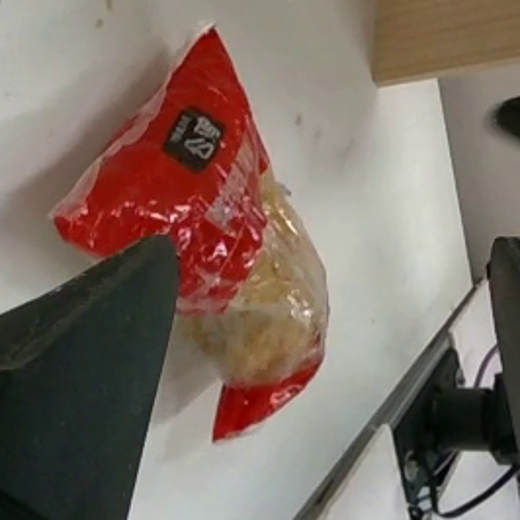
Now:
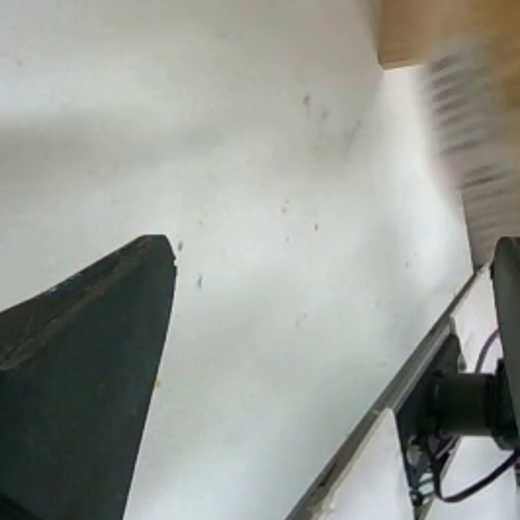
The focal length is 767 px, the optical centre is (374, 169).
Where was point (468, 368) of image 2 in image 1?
[467, 383]
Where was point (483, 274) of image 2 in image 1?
[482, 287]
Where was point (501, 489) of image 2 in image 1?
[502, 503]
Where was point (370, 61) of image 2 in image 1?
[364, 79]
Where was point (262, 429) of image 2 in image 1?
[255, 447]
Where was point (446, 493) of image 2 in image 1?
[444, 509]
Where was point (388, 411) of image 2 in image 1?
[385, 427]
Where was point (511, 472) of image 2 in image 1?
[512, 485]
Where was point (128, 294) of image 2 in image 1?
on the gripper
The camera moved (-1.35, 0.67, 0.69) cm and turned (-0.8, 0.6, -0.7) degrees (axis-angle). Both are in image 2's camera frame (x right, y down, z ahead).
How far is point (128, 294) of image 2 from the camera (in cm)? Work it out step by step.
Same point in image 1: it moves with the camera, so can't triangulate
Depth by eye ≈ 11.8 cm
